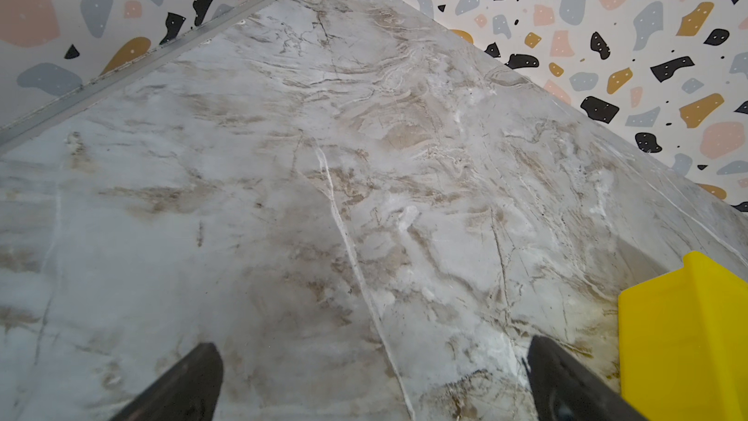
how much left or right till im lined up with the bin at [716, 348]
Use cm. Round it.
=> Roughly 22 centimetres to the right for the bin at [716, 348].
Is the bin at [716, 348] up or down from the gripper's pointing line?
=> For pointing at the bin at [716, 348], the required vertical shift in the gripper's frame is down.
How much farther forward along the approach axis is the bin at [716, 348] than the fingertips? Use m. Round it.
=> Around 0.07 metres to go.
